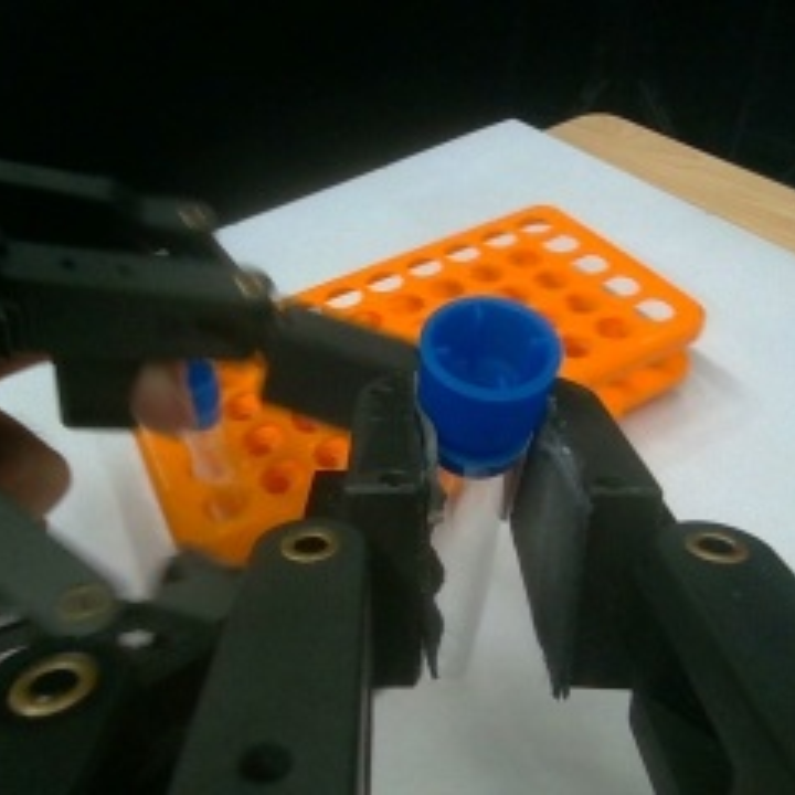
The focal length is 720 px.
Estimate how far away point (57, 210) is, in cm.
14.6
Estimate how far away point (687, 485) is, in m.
0.31
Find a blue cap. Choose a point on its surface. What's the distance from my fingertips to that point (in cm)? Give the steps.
Where the fingertips would meet: at (456, 439), depth ≈ 11.2 cm
Blue cap: at (491, 346), depth ≈ 7.7 cm
Ahead = object depth - fingertip depth = 7.7 - 11.2 = -3.5 cm
Right of the fingertips ≈ 0.1 cm
Down from the fingertips ≈ -1.2 cm
Straight-line distance = sqrt(ahead^2 + right^2 + down^2) = sqrt((-3.5)^2 + 0.1^2 + (-1.2)^2) = 3.7 cm
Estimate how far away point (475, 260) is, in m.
0.36
